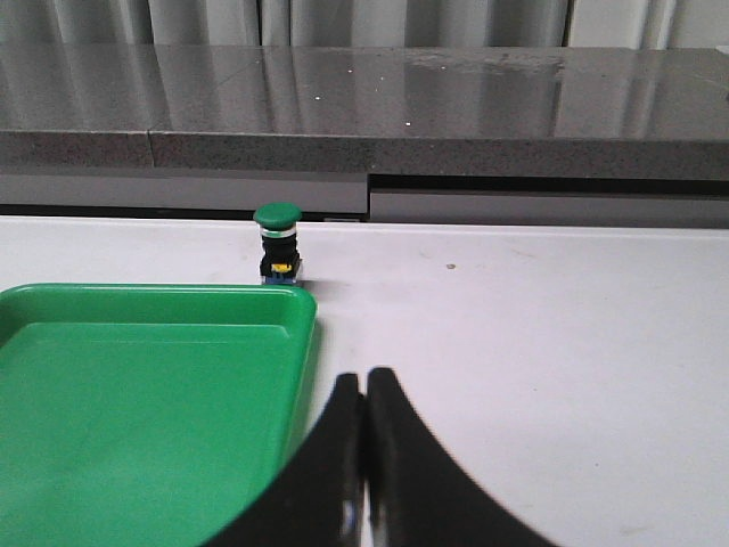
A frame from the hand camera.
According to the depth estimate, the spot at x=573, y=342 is 0.420 m from the camera.
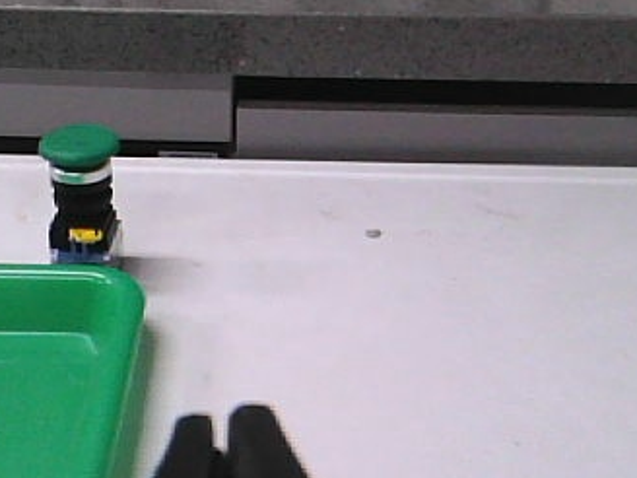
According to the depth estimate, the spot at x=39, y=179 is 0.571 m from the camera.
